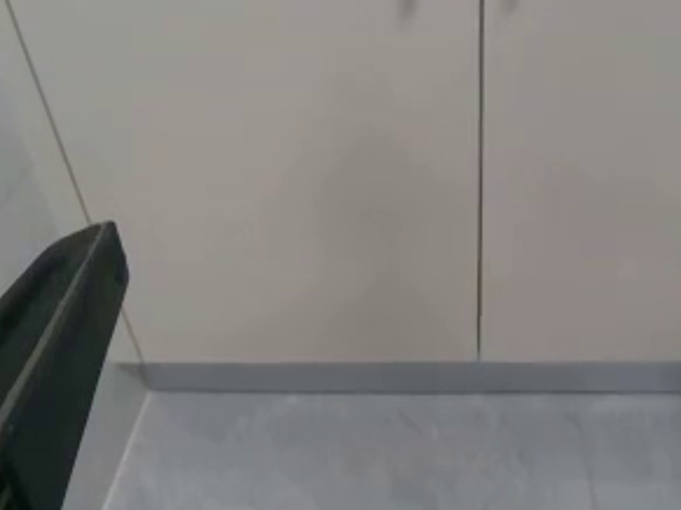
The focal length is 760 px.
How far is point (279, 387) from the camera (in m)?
1.038
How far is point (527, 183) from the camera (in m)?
0.749
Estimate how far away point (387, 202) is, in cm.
77.3
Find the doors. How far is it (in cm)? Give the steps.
Pixel: (473, 83)
Endpoints: (47, 105), (478, 105)
Size in the image = 478 - 47 = 431 px
Actual size ≈ 40.5 cm
Depth = focal length * actual size / size in the image = 760 * 40.5 / 431 = 71.4 cm
